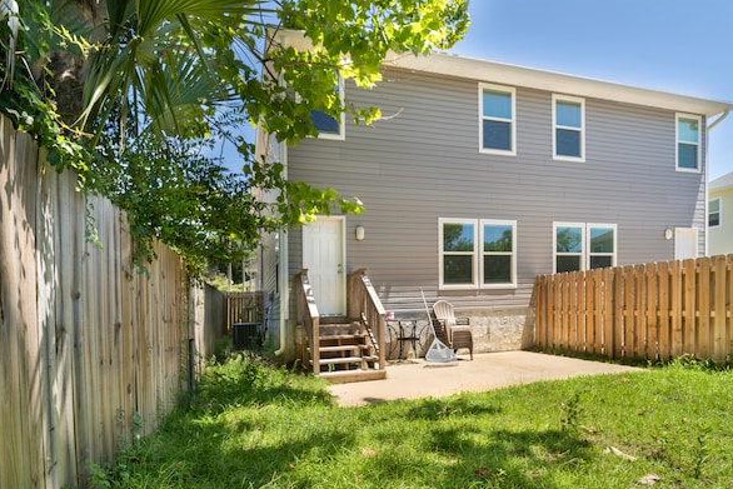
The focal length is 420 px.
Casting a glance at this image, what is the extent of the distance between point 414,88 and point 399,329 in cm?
487

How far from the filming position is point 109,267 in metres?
2.28

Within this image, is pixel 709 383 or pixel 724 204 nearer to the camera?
pixel 709 383

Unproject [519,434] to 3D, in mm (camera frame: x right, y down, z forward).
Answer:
(1273, 1584, 3488)

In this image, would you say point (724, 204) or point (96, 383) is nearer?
point (96, 383)

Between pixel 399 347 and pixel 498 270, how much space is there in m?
2.86

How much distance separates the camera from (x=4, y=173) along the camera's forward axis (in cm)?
133

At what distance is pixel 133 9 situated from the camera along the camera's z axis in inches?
81.2

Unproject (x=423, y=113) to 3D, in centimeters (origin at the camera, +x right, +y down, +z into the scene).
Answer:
(116, -270, 864)

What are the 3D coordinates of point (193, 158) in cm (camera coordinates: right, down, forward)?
(-185, -92, 441)

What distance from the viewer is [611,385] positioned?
16.7 feet

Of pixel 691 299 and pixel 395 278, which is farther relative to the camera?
pixel 395 278

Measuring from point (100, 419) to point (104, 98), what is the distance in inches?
65.8

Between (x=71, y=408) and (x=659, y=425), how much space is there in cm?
437

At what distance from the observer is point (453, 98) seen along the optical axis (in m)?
8.87

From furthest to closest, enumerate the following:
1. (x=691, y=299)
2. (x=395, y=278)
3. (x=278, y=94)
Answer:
(x=395, y=278), (x=691, y=299), (x=278, y=94)

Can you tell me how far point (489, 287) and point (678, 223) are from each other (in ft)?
18.2

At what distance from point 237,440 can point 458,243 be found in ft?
21.5

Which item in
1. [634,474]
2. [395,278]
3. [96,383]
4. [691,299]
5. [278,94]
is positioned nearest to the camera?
[96,383]

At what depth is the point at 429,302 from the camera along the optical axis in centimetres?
855

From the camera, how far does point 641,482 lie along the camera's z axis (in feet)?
8.83

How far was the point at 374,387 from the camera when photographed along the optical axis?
5899 mm

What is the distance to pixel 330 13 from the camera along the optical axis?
9.94 ft
